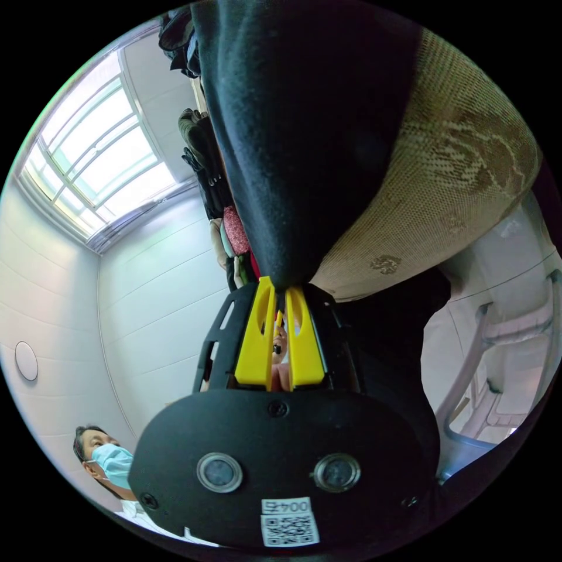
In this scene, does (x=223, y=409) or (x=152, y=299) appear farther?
(x=152, y=299)

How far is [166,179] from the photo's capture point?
2096 millimetres

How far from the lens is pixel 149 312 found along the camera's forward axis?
1.961 metres

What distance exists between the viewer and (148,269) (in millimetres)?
2135

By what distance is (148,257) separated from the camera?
2.186 metres

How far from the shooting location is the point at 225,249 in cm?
112.2

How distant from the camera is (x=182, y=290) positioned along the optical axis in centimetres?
211.2

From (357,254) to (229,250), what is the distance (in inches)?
42.39

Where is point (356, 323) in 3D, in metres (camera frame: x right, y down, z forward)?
(0.174, 0.092, 0.348)

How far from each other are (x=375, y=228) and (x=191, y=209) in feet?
10.455

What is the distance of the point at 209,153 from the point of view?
25.76 inches

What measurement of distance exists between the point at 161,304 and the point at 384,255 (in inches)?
105.61

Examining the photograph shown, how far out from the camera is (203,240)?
2.349 meters

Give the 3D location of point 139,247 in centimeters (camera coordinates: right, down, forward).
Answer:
(-255.7, -65.2, 221.5)

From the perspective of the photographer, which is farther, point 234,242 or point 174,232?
point 174,232

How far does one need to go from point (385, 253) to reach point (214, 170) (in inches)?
40.41

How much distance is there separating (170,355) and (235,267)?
1835 mm

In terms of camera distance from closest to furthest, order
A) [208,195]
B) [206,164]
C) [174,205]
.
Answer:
1. [206,164]
2. [208,195]
3. [174,205]

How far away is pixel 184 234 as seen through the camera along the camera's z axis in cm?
235.6

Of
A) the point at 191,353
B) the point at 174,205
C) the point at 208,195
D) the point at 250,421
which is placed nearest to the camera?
the point at 250,421

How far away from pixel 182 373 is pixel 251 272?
1879 mm

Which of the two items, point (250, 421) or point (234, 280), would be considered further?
point (234, 280)

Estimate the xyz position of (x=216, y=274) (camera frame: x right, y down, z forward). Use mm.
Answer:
(-931, -136, 2221)
